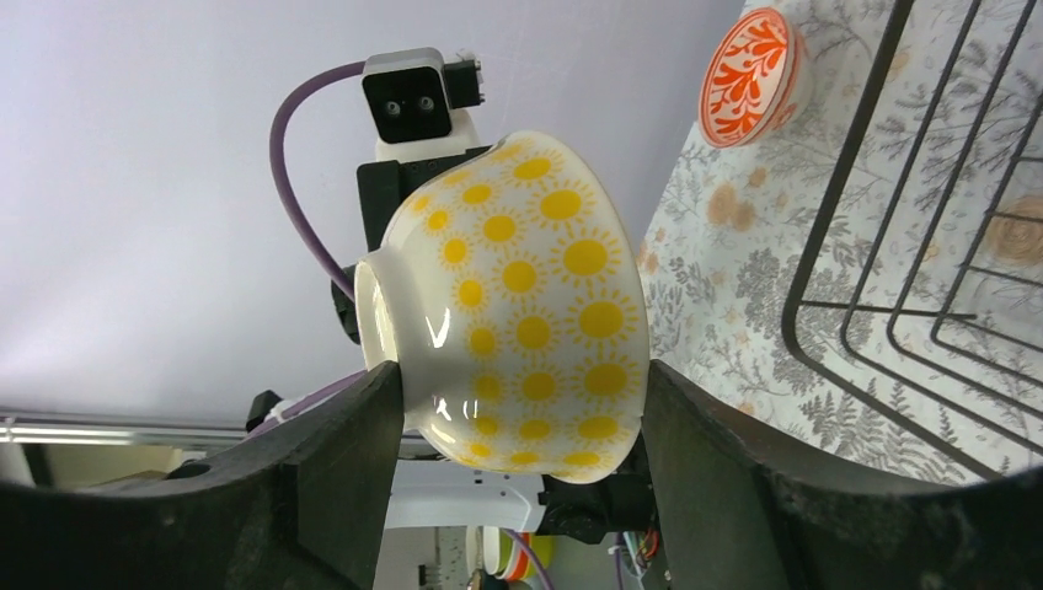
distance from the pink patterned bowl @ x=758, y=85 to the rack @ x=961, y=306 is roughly 272 mm
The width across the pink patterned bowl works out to 113 mm.
